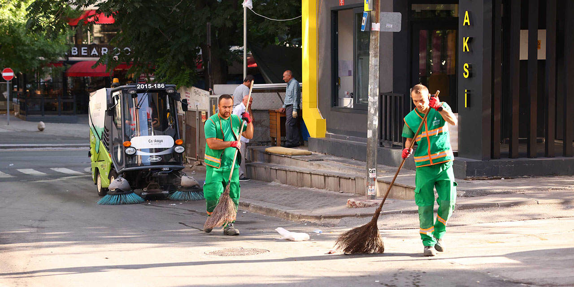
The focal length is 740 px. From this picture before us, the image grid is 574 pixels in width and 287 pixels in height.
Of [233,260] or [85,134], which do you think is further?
[85,134]

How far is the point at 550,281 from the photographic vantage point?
20.3ft

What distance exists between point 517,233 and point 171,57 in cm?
1345

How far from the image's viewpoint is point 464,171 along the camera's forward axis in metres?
11.4

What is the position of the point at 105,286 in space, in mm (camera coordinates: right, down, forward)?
(-1635, 1288, 6621)

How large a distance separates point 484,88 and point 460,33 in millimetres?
1014

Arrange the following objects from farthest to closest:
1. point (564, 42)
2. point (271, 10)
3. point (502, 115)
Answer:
1. point (271, 10)
2. point (502, 115)
3. point (564, 42)

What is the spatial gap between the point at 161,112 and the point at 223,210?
5296 millimetres

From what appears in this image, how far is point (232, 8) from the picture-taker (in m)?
20.3

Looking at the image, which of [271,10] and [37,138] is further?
[37,138]

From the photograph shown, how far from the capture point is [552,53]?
39.0 feet

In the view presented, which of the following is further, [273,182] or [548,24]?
[273,182]

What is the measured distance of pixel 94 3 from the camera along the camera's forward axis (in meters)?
21.9

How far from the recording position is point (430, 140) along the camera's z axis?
7633 mm

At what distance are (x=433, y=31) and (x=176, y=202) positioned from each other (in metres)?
5.75

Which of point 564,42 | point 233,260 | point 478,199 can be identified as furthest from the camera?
point 564,42

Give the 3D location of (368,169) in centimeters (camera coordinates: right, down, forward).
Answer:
(120, 38, 1076)

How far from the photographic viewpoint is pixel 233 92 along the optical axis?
19.0 metres

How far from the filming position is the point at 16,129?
32312 mm

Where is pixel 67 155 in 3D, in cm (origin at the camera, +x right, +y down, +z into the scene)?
(-687, 39, 2305)

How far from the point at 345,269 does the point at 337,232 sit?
7.70 feet

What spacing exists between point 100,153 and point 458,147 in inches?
277

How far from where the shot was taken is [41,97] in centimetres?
3788
